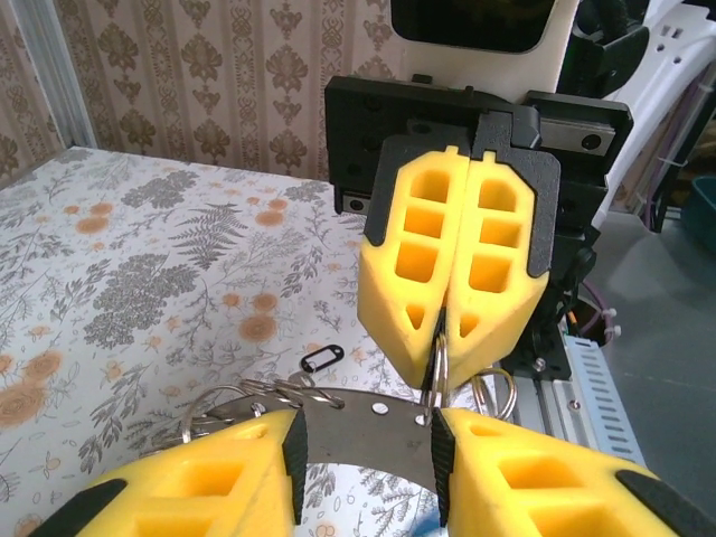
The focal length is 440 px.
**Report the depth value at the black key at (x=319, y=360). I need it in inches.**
17.5

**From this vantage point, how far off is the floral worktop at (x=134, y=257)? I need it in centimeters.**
54.5

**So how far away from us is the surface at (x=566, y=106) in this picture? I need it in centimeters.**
14.3

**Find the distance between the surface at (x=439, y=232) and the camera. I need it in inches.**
4.8

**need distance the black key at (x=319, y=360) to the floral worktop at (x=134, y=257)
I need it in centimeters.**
28.3

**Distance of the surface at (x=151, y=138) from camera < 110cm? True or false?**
True

